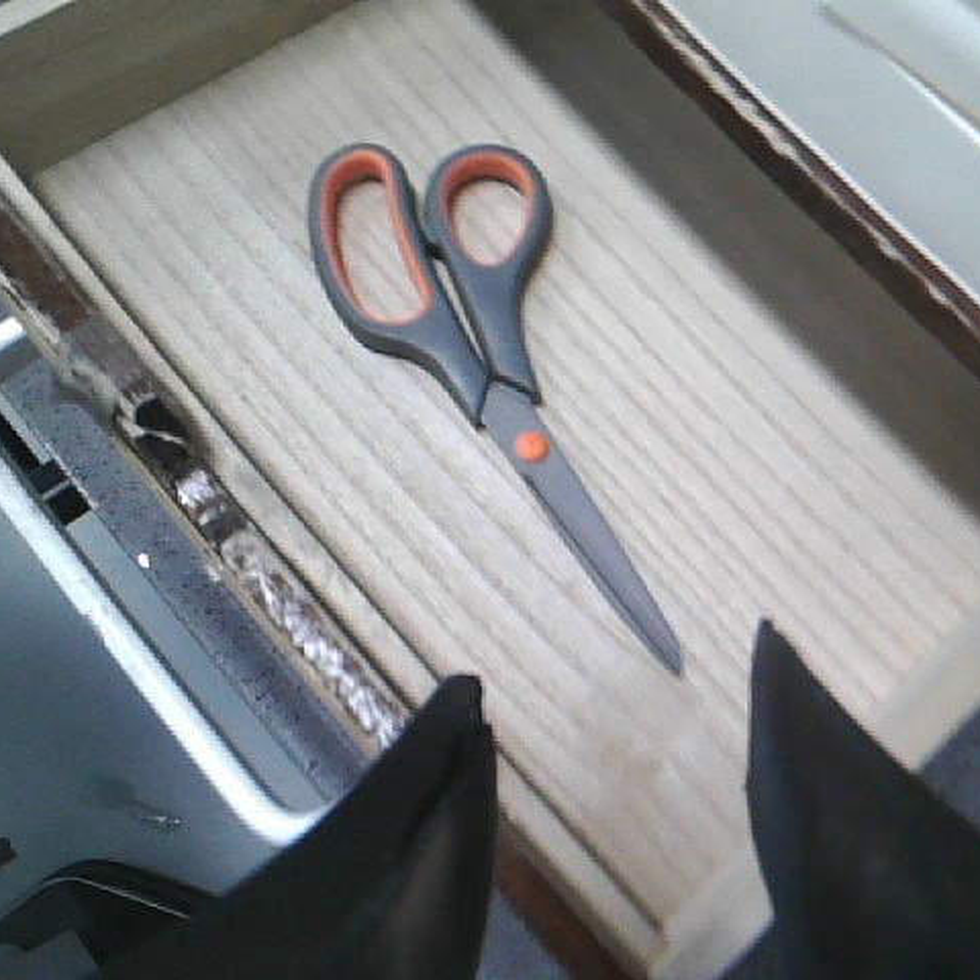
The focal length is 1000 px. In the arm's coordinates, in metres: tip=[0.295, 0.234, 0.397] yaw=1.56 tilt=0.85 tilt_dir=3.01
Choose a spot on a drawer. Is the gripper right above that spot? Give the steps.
Drawer: at (799, 464)
Going straight down, the gripper lands at: (562, 856)
Gap right in the picture ≈ 0.075 m
Gap up in the picture ≈ 0.117 m
Picture right, in the arm's axes = (cos(yaw), sin(yaw)) = (cos(1.56), sin(1.56)) = (0.011, 1.000)
Picture up, in the arm's axes = (-sin(yaw), cos(yaw)) = (-1.000, 0.011)
Move = gap right × picture right + gap up × picture up = 0.075 × (0.011, 1.000) + 0.117 × (-1.000, 0.011) = (-0.116, 0.076) m
Goal = tip + move = (0.295, 0.234) + (-0.116, 0.076) = (0.179, 0.310) m
Length of the move = √((-0.116)² + 0.076²) = 0.139 m
Lined up (within 0.02 m)? 0.139 ≥ 0.02, so no
